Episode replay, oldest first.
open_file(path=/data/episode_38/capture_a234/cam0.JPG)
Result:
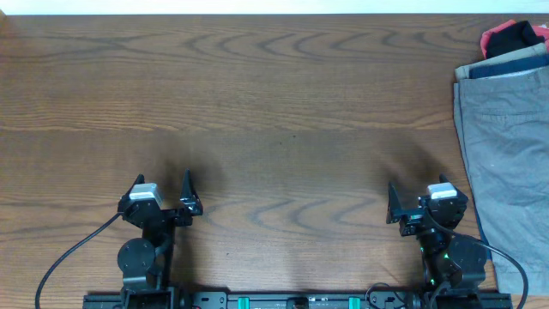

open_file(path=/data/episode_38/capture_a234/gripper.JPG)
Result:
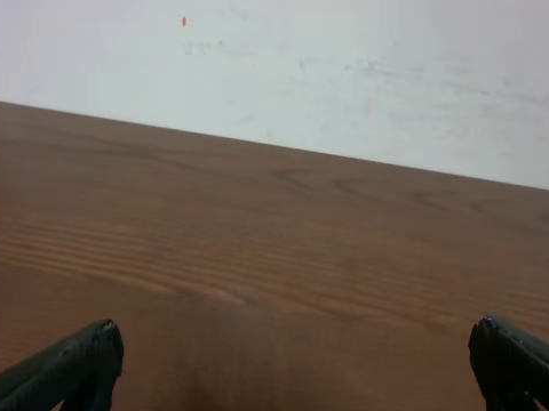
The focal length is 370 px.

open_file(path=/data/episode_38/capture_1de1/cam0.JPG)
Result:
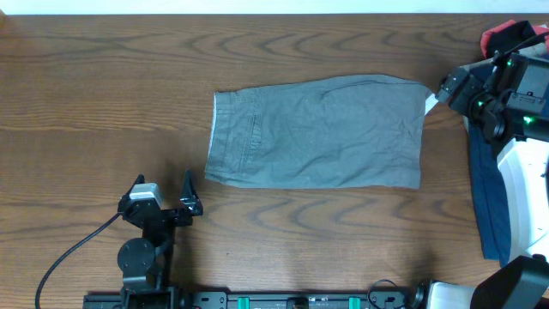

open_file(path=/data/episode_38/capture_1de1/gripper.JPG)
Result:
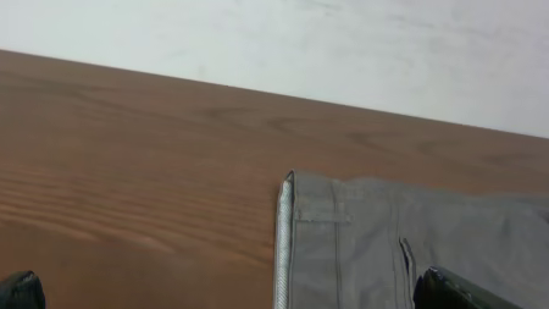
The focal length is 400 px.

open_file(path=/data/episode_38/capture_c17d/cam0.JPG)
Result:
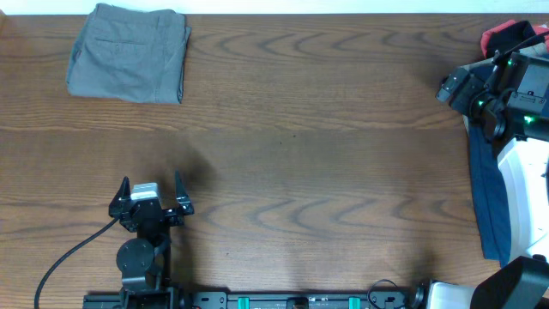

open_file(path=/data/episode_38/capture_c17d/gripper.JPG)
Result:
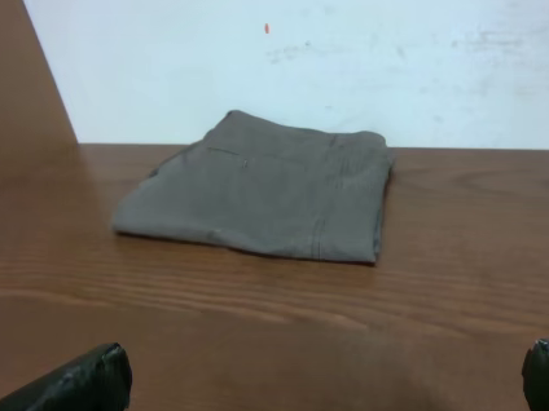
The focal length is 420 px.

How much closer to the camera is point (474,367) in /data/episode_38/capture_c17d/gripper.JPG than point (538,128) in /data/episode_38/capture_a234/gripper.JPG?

28.1 centimeters.

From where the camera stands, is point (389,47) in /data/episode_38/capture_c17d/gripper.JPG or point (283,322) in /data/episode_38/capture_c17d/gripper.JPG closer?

Point (283,322) in /data/episode_38/capture_c17d/gripper.JPG.

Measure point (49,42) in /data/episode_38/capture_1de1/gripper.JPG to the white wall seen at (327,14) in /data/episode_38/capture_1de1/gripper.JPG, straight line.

41.2 centimeters.

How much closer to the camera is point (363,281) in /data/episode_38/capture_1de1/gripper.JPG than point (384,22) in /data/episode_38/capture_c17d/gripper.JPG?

18.6 centimeters.

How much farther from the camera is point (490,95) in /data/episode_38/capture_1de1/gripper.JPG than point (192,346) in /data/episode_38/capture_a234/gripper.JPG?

35.8 centimeters.

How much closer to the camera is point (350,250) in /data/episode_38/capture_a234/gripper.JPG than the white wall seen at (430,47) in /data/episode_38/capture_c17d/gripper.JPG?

11.6 centimeters.

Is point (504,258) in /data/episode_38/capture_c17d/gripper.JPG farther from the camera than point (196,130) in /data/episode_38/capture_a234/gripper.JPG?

Nope.

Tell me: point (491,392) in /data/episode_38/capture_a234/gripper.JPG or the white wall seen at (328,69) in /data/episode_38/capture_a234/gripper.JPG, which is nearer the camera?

Point (491,392) in /data/episode_38/capture_a234/gripper.JPG.

